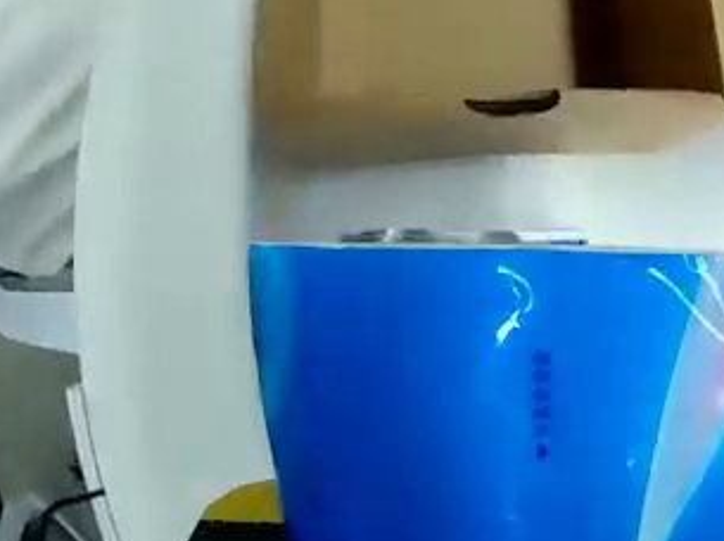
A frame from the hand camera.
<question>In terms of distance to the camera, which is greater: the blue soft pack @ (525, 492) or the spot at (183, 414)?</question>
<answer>The spot at (183, 414).</answer>
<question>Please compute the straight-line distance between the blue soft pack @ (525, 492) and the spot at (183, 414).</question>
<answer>8.9 inches.</answer>
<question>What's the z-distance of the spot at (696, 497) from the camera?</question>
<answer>2.1 inches.</answer>
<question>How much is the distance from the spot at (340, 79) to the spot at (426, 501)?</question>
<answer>8.1 inches.</answer>
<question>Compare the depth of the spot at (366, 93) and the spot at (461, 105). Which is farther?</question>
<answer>The spot at (366, 93).</answer>
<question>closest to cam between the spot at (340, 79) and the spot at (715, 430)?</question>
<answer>The spot at (715, 430).</answer>
